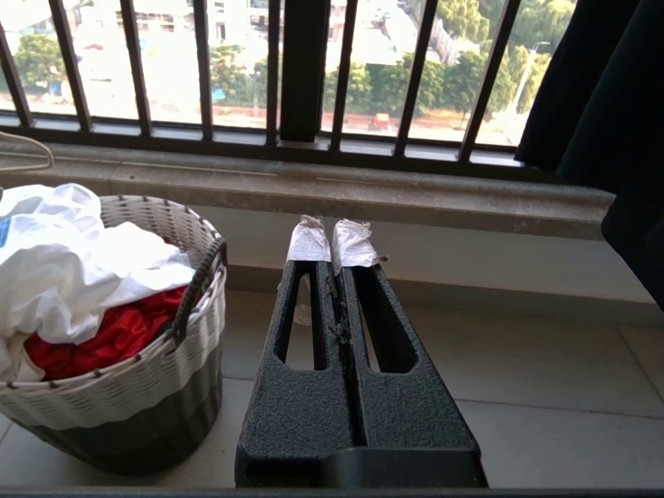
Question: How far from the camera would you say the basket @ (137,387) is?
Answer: around 49.6 cm

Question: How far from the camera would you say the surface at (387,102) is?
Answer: around 89.9 cm

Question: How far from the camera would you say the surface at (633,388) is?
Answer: around 94.3 cm

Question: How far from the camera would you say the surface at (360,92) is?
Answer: around 88.6 cm

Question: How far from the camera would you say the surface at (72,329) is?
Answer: around 45.2 cm

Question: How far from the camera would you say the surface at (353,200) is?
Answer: around 86.7 cm

